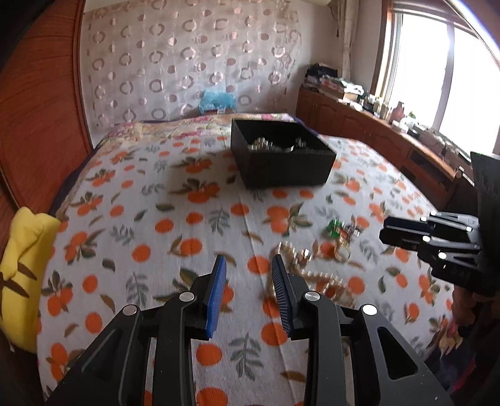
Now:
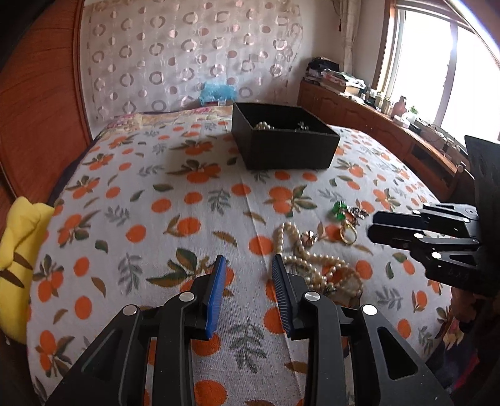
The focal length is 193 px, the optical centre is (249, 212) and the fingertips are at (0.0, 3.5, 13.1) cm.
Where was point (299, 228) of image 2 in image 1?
[295, 247]
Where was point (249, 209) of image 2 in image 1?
[247, 229]
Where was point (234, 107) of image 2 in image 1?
[233, 125]
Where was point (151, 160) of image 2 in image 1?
[152, 178]
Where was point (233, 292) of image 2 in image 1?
[233, 309]
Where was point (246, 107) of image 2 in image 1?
[244, 125]
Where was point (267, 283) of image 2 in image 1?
[264, 300]
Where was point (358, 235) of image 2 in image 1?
[352, 252]
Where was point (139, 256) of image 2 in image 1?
[145, 275]
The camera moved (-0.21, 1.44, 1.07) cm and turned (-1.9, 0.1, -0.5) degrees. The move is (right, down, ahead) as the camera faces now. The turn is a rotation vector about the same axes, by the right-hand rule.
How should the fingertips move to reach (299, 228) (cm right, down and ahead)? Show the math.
Match in image 1: (295, 247)
Lens distortion: small
Corrected for the turn = (295, 247) rotated by (1.9, -0.1, 0.5) degrees = (294, 241)
Disparity in y = 241 − 228 = 13 px
Pixels from centre = 241 − 212 = 29 px
Depth = (focal length × move down − pixels from centre × move ahead) ÷ disparity = (193 × 1.44 − 29 × 1.07) ÷ 13 = (277.92 − 31.03) ÷ 13 = 246.89 ÷ 13 = 19.0 cm
Right of the camera = (x − centre x) × depth ÷ focal length = (299 − 249) × 19.0 ÷ 193 = 4.9 cm
Down from the camera = (y − centre y) × depth ÷ focal length = (228 − 212) × 19.0 ÷ 193 = 1.6 cm
From the fingertips = (right, down, depth) − fingertips = (4.9, 1.6, 19.0) − (0.0, 3.5, 13.1) = (4.9, -1.9, 5.9) cm
If I closed now, would that point be between the fingertips? no
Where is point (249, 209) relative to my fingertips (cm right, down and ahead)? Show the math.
Match in image 1: (247, 229)
Lens distortion: small
Corrected for the turn = (247, 229) rotated by (1.9, -0.1, 0.5) degrees = (247, 223)
Disparity in y = 223 − 209 = 14 px
Pixels from centre = 223 − 212 = 11 px
Depth = (focal length × move down − pixels from centre × move ahead) ÷ disparity = (193 × 1.44 − 11 × 1.07) ÷ 14 = (277.92 − 11.77) ÷ 14 = 266.15 ÷ 14 = 19.0 cm
Right of the camera = (x − centre x) × depth ÷ focal length = (249 − 249) × 19.0 ÷ 193 = 0.0 cm
Down from the camera = (y − centre y) × depth ÷ focal length = (209 − 212) × 19.0 ÷ 193 = -0.3 cm
From the fingertips = (right, down, depth) − fingertips = (0.0, -0.3, 19.0) − (0.0, 3.5, 13.1) = (0.0, -3.8, 5.9) cm
If I closed now, would that point be between the fingertips? no
